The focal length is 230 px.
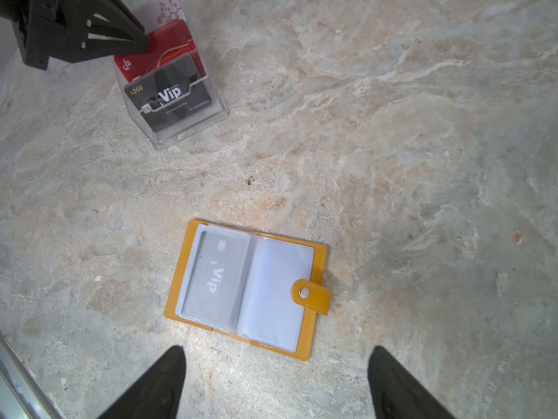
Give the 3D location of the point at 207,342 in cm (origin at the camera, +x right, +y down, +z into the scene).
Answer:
(-7.5, 13.1, 23.7)

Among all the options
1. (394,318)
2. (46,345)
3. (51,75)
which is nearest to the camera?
(394,318)

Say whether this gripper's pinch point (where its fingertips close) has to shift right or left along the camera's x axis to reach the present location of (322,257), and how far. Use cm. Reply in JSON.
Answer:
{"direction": "right", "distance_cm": 4.7}

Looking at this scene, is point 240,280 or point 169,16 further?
point 169,16

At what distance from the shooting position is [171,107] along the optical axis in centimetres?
29.7

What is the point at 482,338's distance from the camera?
0.20 metres

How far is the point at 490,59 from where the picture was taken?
267 mm

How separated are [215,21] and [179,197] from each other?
25.0 cm

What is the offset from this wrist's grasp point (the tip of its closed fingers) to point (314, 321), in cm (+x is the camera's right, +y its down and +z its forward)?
(3.7, 4.4, 13.0)

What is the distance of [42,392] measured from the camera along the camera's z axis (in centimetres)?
25.1

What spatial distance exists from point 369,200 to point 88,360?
356 mm

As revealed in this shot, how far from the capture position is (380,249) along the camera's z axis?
0.23m

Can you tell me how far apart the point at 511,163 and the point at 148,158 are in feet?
1.32

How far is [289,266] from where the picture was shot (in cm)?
23.7

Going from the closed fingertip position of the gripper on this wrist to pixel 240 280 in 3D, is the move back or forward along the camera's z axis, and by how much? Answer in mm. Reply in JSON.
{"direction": "forward", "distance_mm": 146}

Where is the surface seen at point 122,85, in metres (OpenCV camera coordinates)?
(-0.183, -0.134, 0.279)

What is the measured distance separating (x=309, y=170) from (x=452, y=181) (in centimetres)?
14.1

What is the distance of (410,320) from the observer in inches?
8.37

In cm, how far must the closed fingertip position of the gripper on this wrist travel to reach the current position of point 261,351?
15.6

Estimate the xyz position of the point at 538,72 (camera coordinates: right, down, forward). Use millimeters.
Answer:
(260, -128, 255)

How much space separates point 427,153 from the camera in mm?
251

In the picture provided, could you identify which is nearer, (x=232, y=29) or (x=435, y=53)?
(x=435, y=53)

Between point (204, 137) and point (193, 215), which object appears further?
point (204, 137)

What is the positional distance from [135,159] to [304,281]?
10.69 inches

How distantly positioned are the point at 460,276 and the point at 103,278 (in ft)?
1.27

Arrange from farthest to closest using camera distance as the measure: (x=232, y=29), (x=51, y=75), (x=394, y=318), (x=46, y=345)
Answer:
(x=51, y=75), (x=232, y=29), (x=46, y=345), (x=394, y=318)

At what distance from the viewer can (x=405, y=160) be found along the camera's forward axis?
0.830 ft
